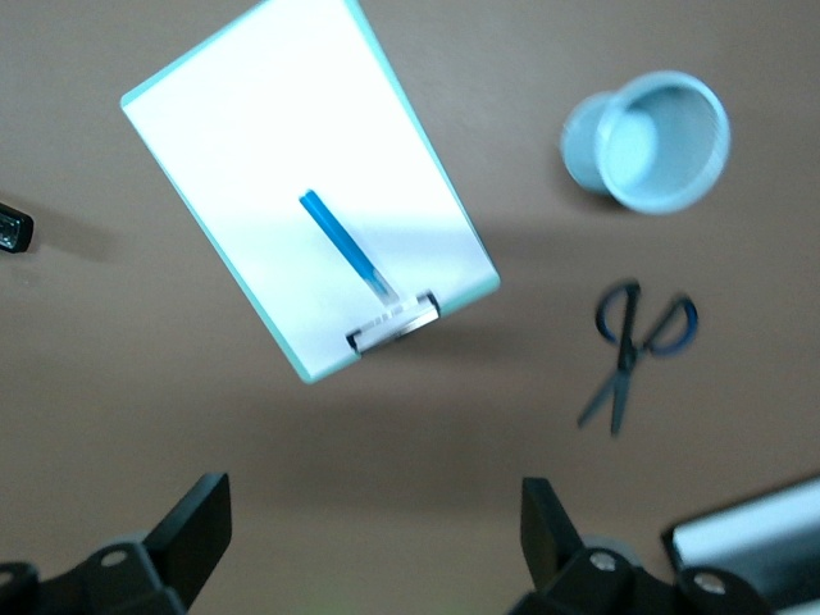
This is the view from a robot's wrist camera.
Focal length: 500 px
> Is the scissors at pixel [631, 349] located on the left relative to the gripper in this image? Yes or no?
No.
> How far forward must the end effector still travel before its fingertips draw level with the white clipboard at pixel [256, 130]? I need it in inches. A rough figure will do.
About 12in.
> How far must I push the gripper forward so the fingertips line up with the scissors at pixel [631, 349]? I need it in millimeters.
322mm more.
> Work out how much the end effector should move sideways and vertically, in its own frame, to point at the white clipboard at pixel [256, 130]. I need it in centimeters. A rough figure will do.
The in-plane displacement from the gripper axis to the white clipboard at pixel [256, 130] amounts to 12cm left and 19cm up.
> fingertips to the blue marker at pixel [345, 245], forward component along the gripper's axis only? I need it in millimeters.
Roughly 298mm.
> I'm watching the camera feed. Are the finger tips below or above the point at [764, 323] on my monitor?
In the picture, the finger tips are below the point at [764, 323].
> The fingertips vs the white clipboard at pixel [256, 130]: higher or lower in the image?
In the image, the fingertips appear lower than the white clipboard at pixel [256, 130].
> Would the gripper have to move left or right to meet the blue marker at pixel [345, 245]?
Easy: left.
